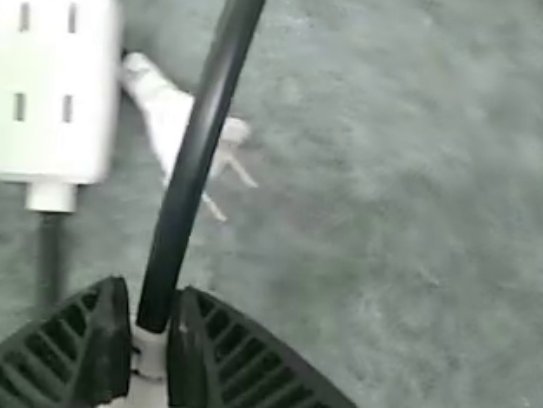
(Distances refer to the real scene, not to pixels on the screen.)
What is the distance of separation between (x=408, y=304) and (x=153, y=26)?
0.336 ft

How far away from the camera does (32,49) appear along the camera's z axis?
0.19 m

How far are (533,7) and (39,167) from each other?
0.14m

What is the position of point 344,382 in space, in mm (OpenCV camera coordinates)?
(18, 45, 201)

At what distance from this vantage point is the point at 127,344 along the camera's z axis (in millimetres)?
124

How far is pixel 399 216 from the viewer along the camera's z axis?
0.21 meters

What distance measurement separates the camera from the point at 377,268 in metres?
0.21

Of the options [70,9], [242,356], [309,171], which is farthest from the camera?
[309,171]

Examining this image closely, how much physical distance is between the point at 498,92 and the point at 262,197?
0.07 meters

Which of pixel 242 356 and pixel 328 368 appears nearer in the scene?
pixel 242 356

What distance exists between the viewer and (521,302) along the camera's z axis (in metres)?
0.21

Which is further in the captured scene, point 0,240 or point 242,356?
point 0,240

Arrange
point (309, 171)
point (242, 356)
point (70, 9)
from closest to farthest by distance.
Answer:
point (242, 356), point (70, 9), point (309, 171)

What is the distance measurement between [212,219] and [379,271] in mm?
45

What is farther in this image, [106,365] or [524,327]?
[524,327]

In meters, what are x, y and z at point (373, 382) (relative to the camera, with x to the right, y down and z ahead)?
(0.026, 0.045, 0.201)

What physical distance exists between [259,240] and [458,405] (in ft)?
0.21

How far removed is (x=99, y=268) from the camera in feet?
0.67

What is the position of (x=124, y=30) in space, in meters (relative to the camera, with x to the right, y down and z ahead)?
(-0.041, -0.049, 0.216)

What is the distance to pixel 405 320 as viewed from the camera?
205mm

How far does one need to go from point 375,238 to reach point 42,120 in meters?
0.09

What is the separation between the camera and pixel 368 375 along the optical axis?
0.20 metres

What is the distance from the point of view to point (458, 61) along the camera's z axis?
21.9cm
